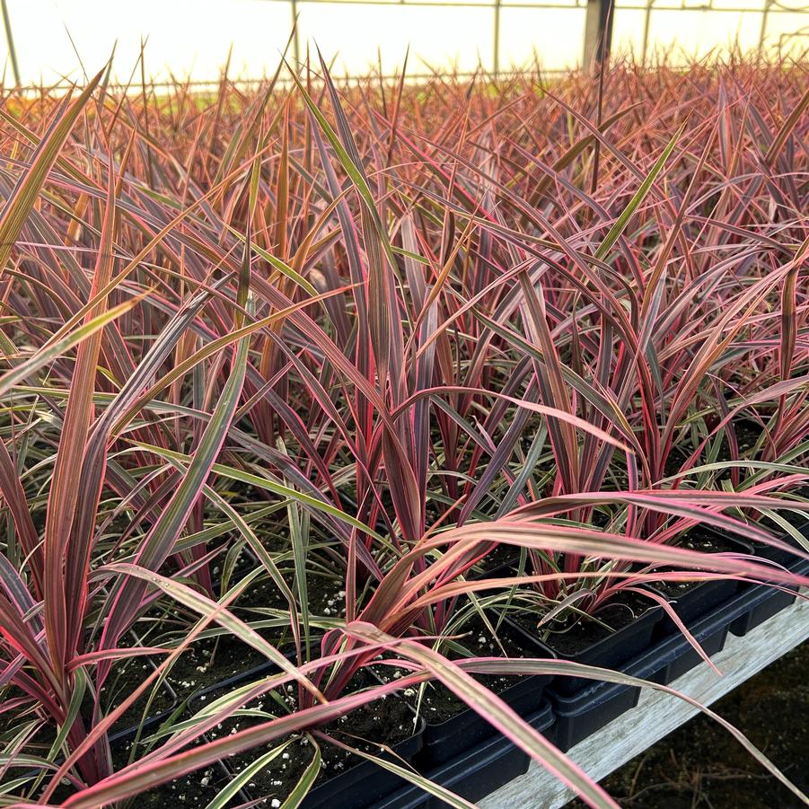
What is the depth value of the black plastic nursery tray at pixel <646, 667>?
787 millimetres.
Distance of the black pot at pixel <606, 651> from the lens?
755 millimetres.
